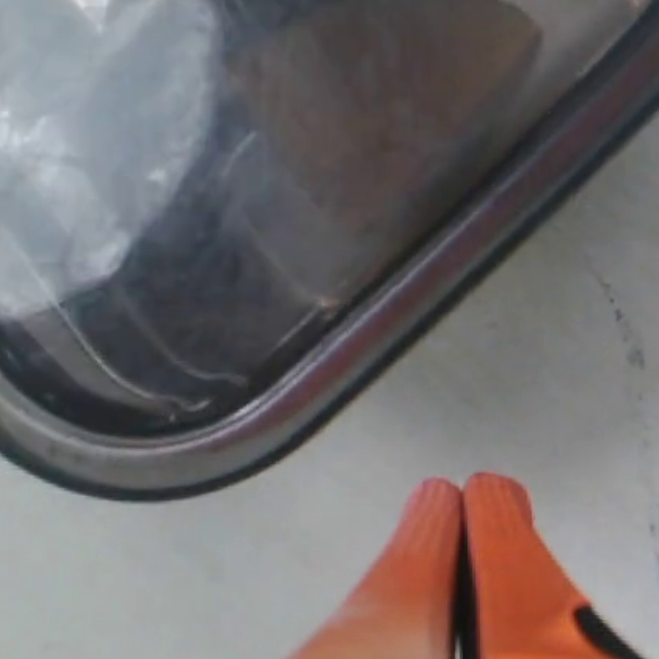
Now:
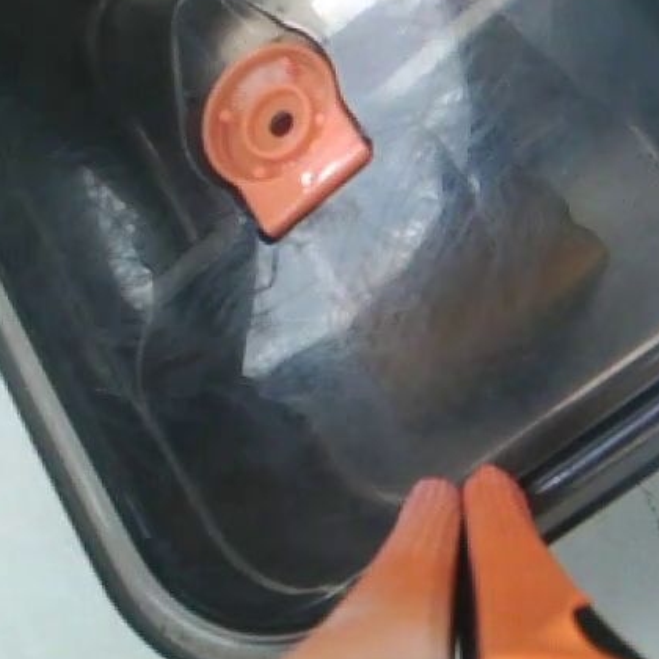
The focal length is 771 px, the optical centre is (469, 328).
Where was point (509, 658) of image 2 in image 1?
on the gripper
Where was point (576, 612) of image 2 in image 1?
on the gripper
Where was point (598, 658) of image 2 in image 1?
on the gripper
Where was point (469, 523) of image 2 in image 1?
on the gripper
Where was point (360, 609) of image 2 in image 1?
on the gripper
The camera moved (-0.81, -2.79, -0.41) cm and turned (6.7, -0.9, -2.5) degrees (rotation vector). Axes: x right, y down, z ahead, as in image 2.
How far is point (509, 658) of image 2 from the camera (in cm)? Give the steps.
In image 1: it moves with the camera, so can't triangulate
Depth ≈ 7.1 cm
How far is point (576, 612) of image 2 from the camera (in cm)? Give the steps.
In image 1: it moves with the camera, so can't triangulate
Depth ≈ 8.0 cm
